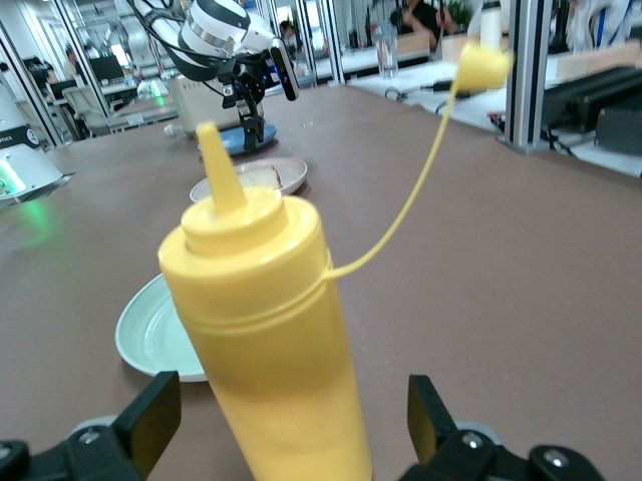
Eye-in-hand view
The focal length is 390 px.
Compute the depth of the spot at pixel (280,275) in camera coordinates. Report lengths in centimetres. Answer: It's 12.1 centimetres away.
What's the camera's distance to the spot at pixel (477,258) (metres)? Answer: I'd say 0.382 metres.
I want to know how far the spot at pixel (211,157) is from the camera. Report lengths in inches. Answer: Close to 4.9 inches.
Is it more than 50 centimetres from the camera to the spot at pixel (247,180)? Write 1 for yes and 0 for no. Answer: 1
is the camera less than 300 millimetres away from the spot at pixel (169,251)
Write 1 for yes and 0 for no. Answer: 1
